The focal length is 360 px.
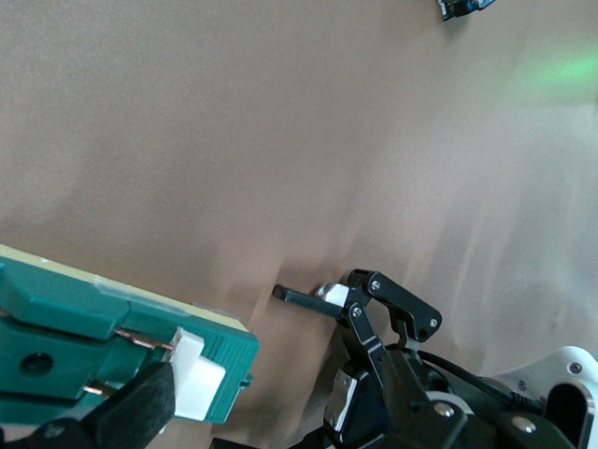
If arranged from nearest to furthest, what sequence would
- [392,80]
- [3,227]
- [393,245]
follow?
[3,227], [392,80], [393,245]

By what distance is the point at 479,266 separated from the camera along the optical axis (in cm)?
32.9

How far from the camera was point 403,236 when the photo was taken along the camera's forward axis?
0.267 meters

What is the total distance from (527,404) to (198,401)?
0.206 metres

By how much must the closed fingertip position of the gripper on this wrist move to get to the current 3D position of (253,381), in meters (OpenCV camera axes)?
(-0.018, 0.034, 0.055)

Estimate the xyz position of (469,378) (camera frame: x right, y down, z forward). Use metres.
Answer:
(0.107, 0.096, 0.227)

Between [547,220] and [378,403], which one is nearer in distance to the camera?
[378,403]

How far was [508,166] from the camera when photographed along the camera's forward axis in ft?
1.077

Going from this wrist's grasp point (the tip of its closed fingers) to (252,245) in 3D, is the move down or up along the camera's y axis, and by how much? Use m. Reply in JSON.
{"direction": "up", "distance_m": 0.049}

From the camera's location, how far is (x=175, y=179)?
0.574 feet

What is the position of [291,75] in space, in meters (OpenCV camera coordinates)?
(-0.006, -0.083, 0.199)

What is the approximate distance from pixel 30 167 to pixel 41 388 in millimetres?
84

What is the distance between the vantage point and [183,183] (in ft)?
0.582

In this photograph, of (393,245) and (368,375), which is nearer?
(368,375)

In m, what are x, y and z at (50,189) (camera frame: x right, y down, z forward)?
(-0.104, -0.015, 0.149)

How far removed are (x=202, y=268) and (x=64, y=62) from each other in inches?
4.27

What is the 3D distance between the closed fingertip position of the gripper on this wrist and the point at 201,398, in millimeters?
36

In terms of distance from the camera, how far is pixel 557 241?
0.405 meters

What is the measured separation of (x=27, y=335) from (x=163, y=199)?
0.260 ft

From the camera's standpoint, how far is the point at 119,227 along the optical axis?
0.542 feet

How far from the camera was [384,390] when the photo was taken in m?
0.144

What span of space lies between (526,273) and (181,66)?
1.253 feet

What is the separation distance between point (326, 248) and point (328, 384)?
0.099 meters

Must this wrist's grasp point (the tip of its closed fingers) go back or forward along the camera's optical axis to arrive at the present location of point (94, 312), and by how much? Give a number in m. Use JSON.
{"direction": "back", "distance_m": 0.039}

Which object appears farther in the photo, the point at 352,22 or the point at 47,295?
the point at 352,22

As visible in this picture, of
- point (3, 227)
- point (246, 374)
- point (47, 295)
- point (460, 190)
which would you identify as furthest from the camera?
point (460, 190)

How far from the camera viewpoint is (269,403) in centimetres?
22.7
